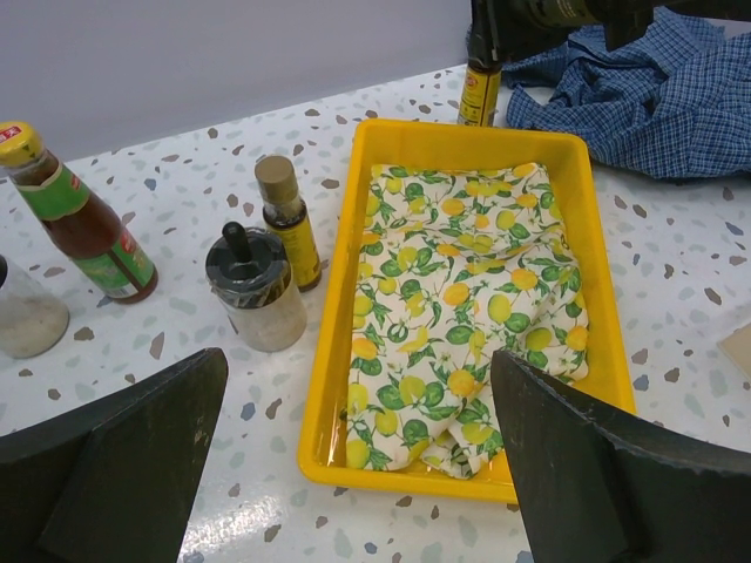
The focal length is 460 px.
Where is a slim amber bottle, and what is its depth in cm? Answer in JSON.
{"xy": [285, 210], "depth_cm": 36.0}
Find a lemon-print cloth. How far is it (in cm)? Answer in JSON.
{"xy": [467, 272], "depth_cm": 40.3}
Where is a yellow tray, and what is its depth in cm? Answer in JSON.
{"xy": [420, 146], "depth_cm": 50.8}
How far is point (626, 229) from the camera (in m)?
0.504
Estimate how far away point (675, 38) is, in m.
0.579
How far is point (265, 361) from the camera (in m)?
0.420
